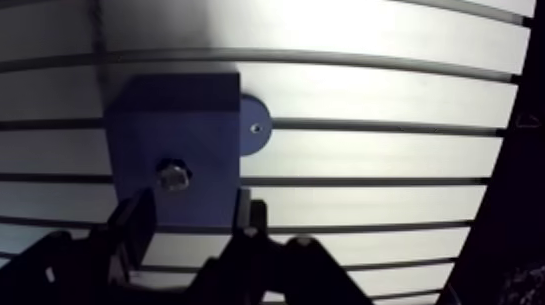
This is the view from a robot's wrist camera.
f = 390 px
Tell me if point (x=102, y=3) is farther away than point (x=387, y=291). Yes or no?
No.
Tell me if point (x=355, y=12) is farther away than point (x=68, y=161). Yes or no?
No.
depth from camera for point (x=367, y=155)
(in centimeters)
29.6cm.
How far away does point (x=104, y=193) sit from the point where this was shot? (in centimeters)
29.5cm.
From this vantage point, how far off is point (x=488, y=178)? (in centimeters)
32.5cm.
